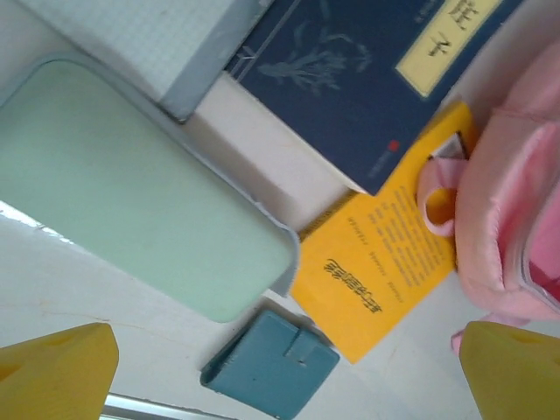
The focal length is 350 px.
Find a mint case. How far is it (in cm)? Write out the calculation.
Position in the image: (131, 193)
Edges: (104, 259), (179, 129)
Span in pixels = √((179 - 104)² + (259 - 129)²) = 150 px
Real span ≈ 7.7 cm
Depth = focal length · real span / span in pixels = 350 · 7.7 / 150 = 18.0 cm
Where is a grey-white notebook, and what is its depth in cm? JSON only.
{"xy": [148, 44], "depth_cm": 17.7}
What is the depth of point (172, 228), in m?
0.182
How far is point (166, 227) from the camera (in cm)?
18.0
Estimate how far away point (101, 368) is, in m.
0.088
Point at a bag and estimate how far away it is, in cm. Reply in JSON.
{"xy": [516, 201], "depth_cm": 23.7}
